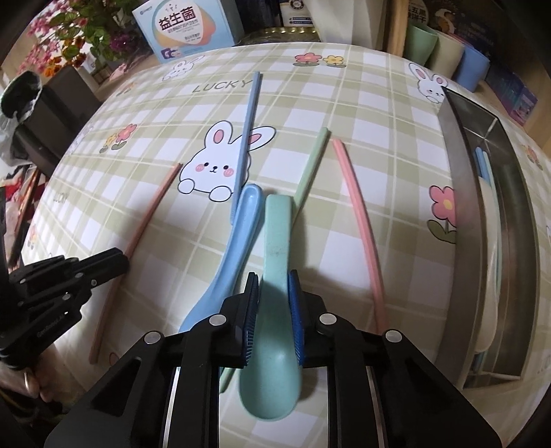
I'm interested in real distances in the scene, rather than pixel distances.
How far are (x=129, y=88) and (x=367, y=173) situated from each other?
0.563 metres

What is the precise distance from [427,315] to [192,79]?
43.0cm

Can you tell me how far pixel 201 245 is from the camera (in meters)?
0.154

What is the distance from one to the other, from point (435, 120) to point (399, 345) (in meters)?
0.249

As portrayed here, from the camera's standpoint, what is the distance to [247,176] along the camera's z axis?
171 mm

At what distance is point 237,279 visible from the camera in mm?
139

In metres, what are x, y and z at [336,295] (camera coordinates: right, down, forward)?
(0.041, 0.042, 0.126)

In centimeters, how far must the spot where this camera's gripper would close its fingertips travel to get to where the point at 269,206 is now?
5.2

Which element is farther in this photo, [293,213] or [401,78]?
[401,78]

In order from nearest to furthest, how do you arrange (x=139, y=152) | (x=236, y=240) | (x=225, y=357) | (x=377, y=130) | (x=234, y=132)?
(x=225, y=357)
(x=236, y=240)
(x=377, y=130)
(x=234, y=132)
(x=139, y=152)

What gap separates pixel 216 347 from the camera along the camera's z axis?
6.6 centimetres

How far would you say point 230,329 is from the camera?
0.075 m

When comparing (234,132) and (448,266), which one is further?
(234,132)

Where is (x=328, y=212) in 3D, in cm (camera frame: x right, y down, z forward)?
(4.1, -1.2, 14.8)

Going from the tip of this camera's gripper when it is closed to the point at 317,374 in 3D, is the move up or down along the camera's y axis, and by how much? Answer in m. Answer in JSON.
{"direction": "down", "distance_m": 0.055}

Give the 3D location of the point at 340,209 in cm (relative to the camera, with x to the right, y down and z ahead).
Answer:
(4.9, -1.4, 14.8)

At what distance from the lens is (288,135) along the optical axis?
0.183m

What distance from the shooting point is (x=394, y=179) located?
0.150m

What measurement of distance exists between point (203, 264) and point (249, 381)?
0.286 feet

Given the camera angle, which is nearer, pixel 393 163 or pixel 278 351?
pixel 278 351

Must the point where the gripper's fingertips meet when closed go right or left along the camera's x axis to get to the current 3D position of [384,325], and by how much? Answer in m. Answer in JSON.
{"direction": "right", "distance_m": 0.071}

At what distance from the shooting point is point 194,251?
15.4 centimetres

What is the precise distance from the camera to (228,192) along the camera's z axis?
168 millimetres

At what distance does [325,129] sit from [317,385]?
20.5 centimetres

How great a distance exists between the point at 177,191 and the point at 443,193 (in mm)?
237

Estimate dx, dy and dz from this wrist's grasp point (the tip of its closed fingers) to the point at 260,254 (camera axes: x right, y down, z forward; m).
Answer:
(-0.009, -0.019, 0.015)

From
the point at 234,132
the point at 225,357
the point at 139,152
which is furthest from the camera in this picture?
the point at 139,152
